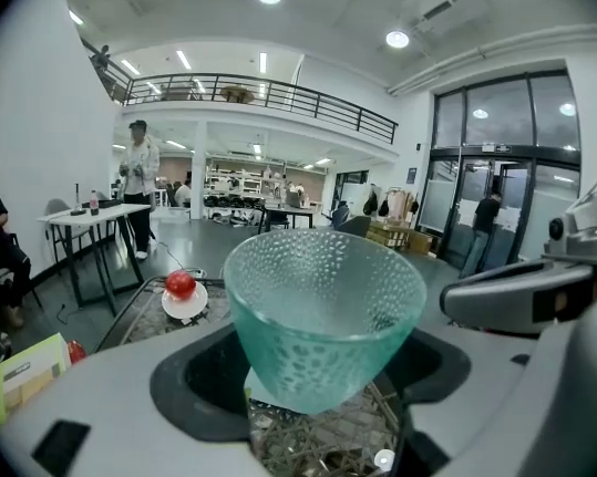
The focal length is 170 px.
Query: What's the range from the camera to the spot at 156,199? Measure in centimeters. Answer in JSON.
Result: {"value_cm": 395.9}
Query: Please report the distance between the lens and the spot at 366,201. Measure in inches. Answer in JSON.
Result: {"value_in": 201.6}
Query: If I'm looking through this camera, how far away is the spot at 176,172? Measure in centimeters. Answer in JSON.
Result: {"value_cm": 478.0}
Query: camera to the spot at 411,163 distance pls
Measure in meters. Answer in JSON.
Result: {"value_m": 3.759}
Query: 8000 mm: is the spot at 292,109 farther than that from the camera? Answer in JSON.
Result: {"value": false}
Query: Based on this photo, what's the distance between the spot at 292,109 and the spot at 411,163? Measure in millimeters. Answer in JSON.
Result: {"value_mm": 3452}
